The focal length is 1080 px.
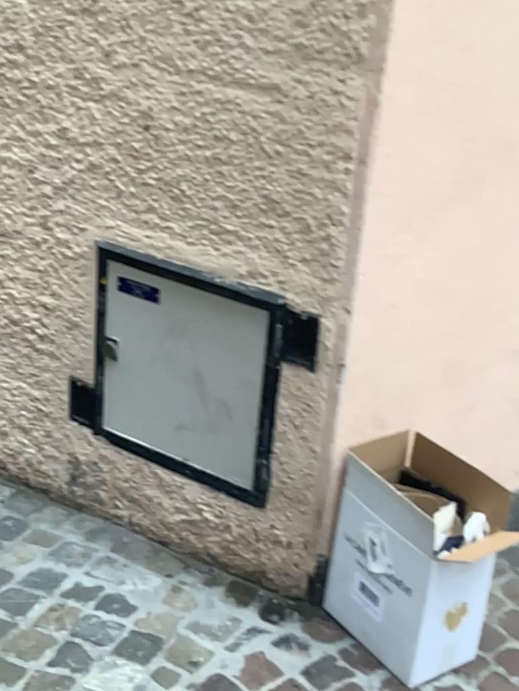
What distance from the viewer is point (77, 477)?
2890mm

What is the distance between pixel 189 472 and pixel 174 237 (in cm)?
59

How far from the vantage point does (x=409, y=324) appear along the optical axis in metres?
2.45

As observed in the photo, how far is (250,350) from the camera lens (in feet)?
8.03

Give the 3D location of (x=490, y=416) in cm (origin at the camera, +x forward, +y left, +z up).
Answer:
(260, -55, -17)

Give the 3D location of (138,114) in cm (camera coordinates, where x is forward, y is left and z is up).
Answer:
(241, 27, 52)

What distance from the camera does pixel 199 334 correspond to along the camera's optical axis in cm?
251

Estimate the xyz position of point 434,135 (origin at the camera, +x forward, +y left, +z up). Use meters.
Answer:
(2.22, -0.36, 0.43)

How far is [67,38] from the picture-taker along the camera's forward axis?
2.45 meters

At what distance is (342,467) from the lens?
2.45 metres

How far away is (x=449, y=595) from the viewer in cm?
225

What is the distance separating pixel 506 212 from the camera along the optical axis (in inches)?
93.0

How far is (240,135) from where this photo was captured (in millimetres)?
2285
